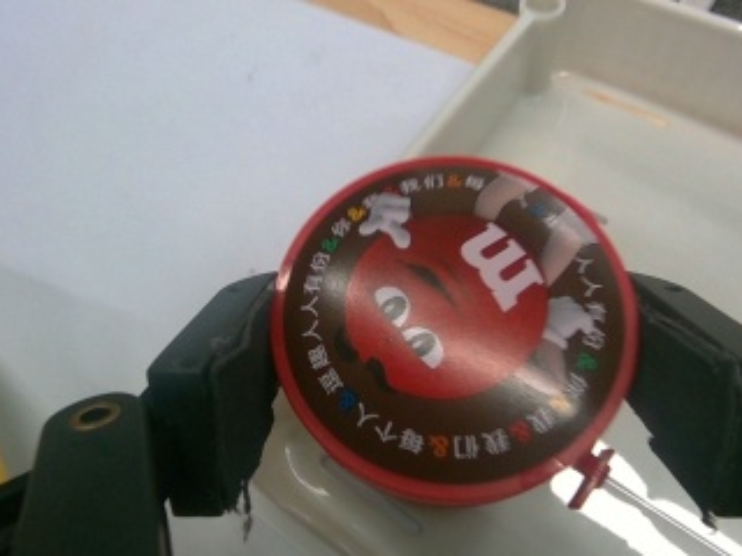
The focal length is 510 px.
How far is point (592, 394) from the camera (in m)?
0.077
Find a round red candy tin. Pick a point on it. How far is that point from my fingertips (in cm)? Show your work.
Where the fingertips would meet: pixel (444, 307), depth ≈ 11.2 cm
Round red candy tin: pixel (455, 313), depth ≈ 8.2 cm
Ahead = object depth − fingertip depth = 8.2 − 11.2 = -3.0 cm
Right of the fingertips ≈ -0.1 cm
Down from the fingertips ≈ -0.1 cm
Total distance = √(ahead² + right² + down²) = √((-3.0)² + (-0.1)² + (-0.1)²) = 3.0 cm
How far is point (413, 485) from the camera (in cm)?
7.3
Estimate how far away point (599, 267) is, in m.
0.085
